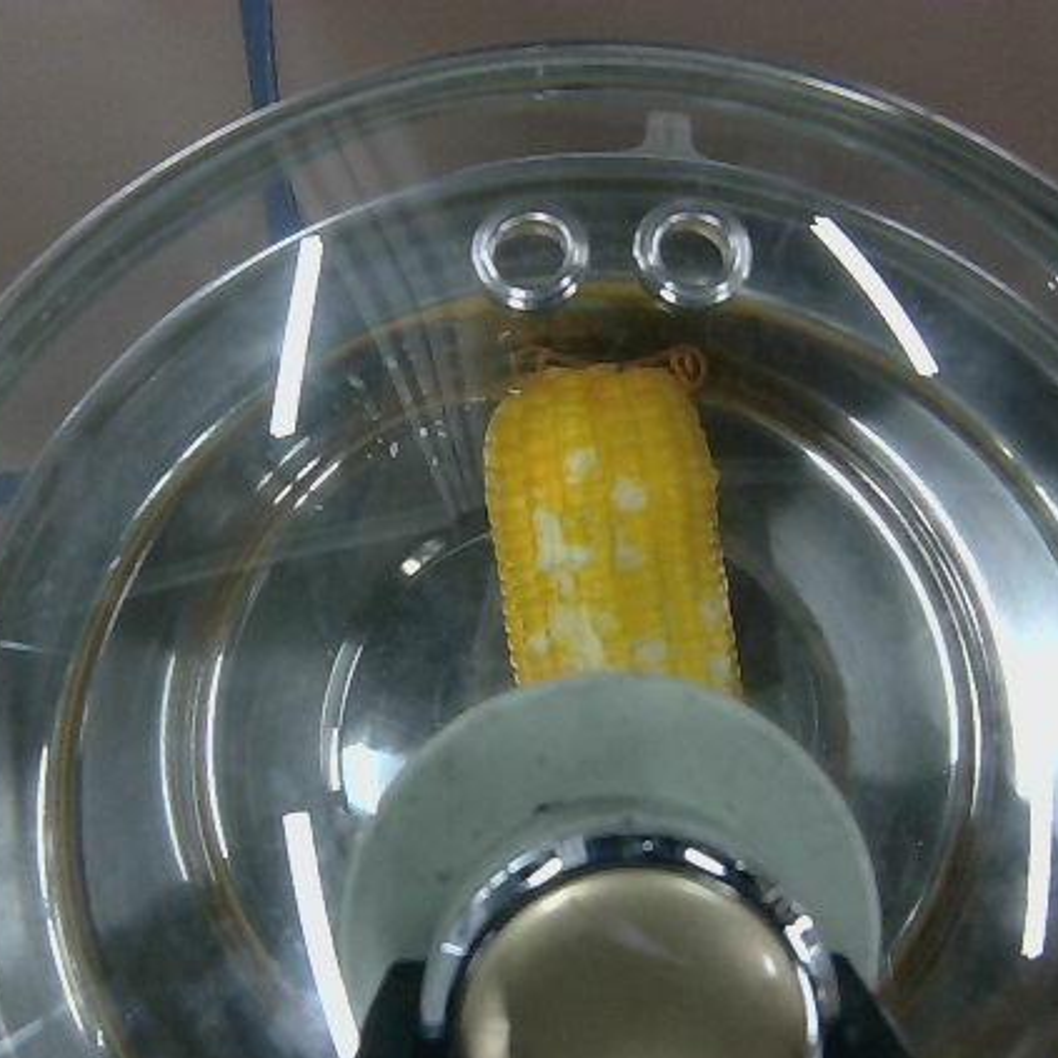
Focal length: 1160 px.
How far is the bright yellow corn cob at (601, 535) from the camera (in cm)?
25.1
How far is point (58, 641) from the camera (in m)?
0.217
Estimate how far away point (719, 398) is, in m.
0.250
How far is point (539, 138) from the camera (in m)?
0.195
